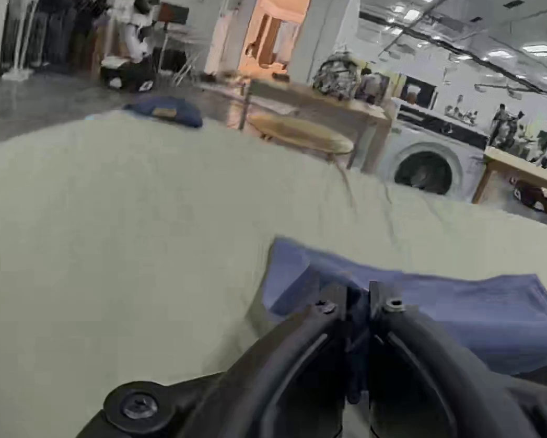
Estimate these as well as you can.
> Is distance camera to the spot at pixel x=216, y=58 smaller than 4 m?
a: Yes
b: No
b
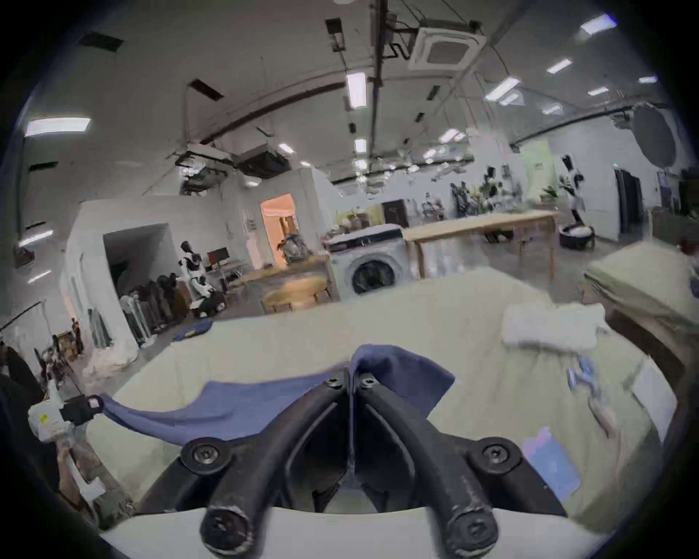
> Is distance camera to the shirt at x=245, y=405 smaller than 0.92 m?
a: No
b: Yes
b
